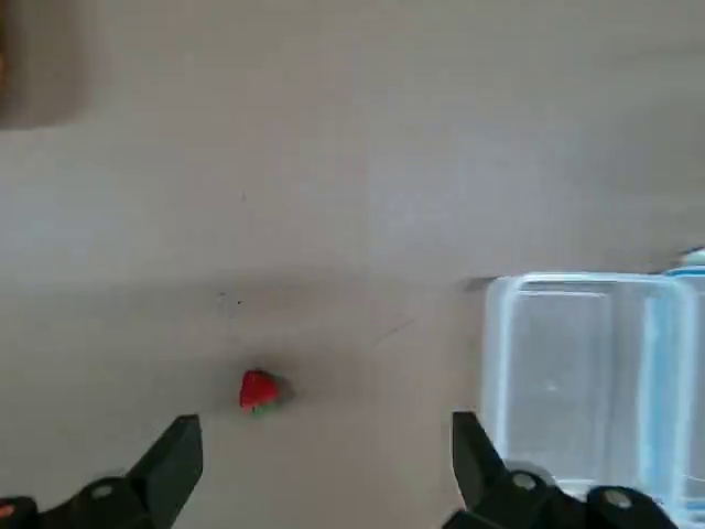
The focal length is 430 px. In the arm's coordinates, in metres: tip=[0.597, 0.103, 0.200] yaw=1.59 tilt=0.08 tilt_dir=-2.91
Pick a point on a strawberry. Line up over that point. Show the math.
Strawberry: at (259, 390)
Going straight down, the gripper lands at: (348, 323)
Error right in the image ≈ -0.070 m
Error up in the image ≈ -0.051 m
Image right, in the arm's axes = (cos(yaw), sin(yaw)) = (cos(1.59), sin(1.59)) = (-0.019, 1.000)
Image up, in the arm's axes = (-sin(yaw), cos(yaw)) = (-1.000, -0.019)
Move = error right · image right + error up · image up = -0.070 · (-0.019, 1.000) + (-0.051) · (-1.000, -0.019) = (0.052, -0.069) m
New position = tip + move = (0.597, 0.103) + (0.052, -0.069) = (0.649, 0.034) m
Distance to move = √(0.052² + (-0.069)²) = 0.086 m
Lined up before moving (within 0.02 m)? 0.086 ≥ 0.02, so no
